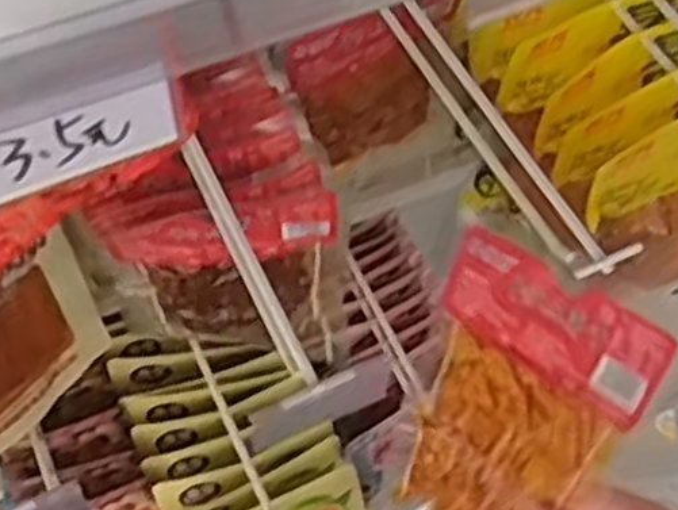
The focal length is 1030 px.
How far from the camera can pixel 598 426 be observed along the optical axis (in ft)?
1.900

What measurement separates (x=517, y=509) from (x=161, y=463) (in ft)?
1.354

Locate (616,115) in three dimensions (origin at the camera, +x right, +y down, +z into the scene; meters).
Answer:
(0.186, -0.093, 0.699)

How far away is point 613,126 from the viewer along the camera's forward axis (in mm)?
704

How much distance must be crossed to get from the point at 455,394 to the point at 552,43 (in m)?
0.263

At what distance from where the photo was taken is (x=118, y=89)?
0.934 ft

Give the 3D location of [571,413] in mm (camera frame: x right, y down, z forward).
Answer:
(134, 91, 591)

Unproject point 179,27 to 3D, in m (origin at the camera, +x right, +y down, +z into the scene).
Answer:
(-0.043, -0.061, 0.279)

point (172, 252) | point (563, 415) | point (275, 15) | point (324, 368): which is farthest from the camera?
point (324, 368)

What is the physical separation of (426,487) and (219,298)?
202 mm

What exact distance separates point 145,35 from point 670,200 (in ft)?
1.884

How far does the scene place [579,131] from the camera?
70.1 centimetres

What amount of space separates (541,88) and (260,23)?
0.528m

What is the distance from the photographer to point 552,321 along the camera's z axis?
61.0cm

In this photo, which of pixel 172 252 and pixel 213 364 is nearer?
pixel 172 252

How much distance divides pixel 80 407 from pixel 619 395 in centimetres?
56.6

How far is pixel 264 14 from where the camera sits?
28.2 centimetres

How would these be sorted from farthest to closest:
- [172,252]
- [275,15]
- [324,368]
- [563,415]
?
[324,368]
[172,252]
[563,415]
[275,15]

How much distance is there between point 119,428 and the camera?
92.5 cm

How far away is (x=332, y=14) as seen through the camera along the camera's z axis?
0.938 ft

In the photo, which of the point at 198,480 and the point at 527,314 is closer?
the point at 527,314

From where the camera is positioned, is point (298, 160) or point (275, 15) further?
point (298, 160)

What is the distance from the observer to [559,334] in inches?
23.88
